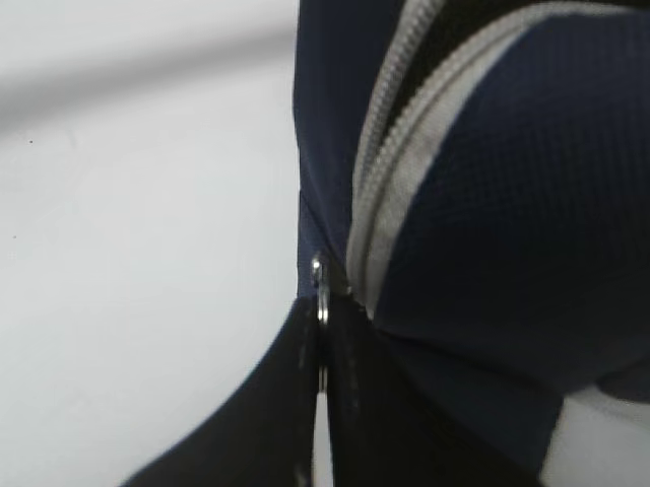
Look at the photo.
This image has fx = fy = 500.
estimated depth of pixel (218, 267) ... 28 cm
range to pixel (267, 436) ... 7 cm
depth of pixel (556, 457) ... 21 cm
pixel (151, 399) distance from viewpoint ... 23 cm
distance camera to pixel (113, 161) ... 35 cm
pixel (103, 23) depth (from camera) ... 51 cm
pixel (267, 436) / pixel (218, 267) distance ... 22 cm
